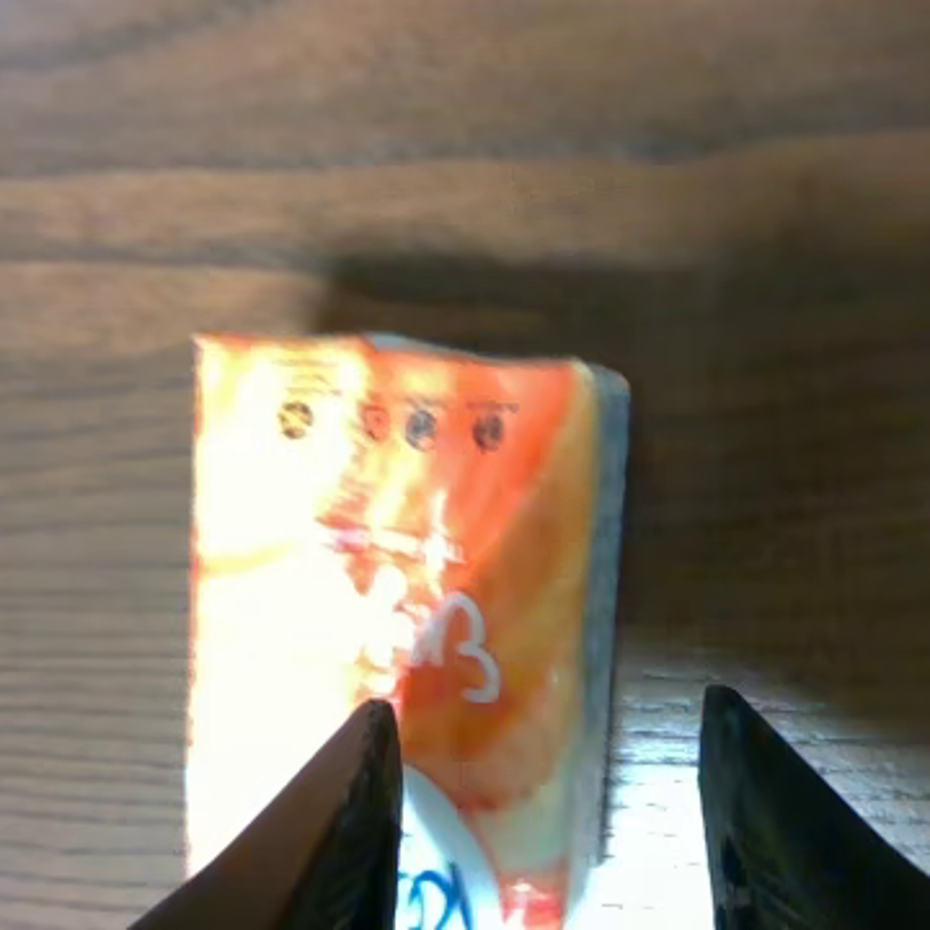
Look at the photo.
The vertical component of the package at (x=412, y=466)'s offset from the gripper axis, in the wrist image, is 31 millimetres up.
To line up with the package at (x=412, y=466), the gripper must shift left.
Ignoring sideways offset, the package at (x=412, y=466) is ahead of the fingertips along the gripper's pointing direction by 14 millimetres.
